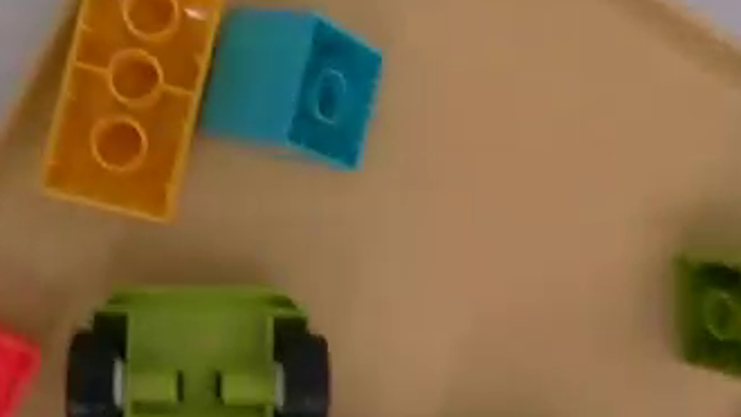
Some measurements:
**If the orange block located at (x=117, y=144) were dragged vertically to the bottom of the photo, would the bottom-right quarter contain it?**
no

**If someone named the wrong side of the orange block located at (x=117, y=144) for the blue block located at (x=293, y=81) from the camera's view, which side would a correction say: right or left?**
right

**If fog creeps into the image from the top edge, which of the orange block located at (x=117, y=144) or the blue block located at (x=293, y=81) is swallowed first?**
the blue block

